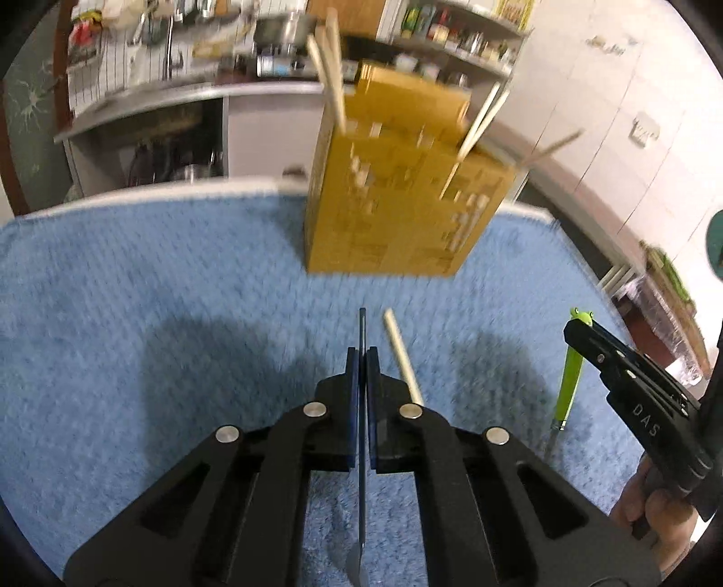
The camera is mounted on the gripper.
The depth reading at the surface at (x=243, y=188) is 284 mm.
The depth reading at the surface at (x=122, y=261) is 187 mm.
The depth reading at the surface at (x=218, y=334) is 178 mm.
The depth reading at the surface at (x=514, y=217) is 414 mm.
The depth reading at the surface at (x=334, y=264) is 235 mm.
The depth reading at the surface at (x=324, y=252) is 223 mm.
